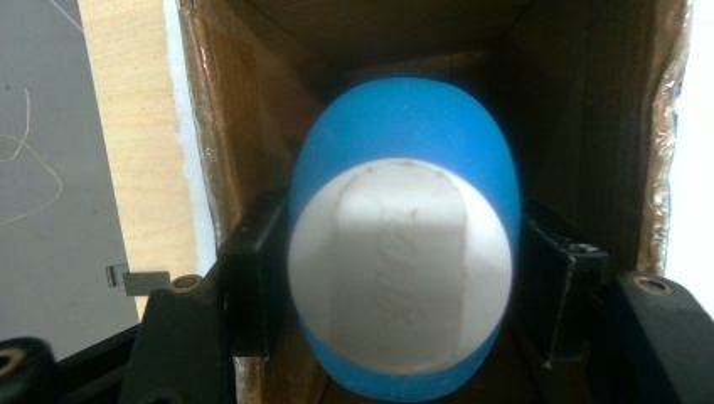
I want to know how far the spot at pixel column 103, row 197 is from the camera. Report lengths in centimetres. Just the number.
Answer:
111.8
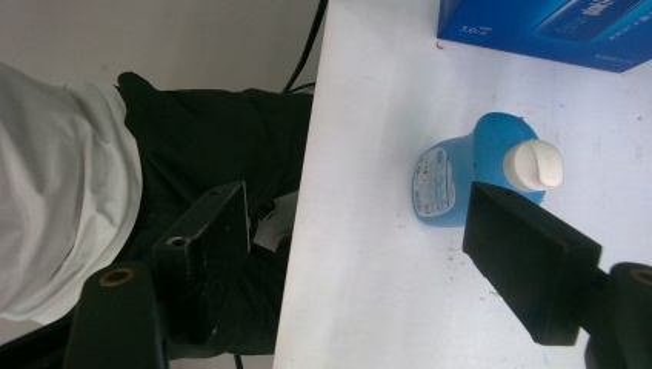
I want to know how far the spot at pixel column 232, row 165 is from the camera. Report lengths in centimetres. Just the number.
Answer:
48.9
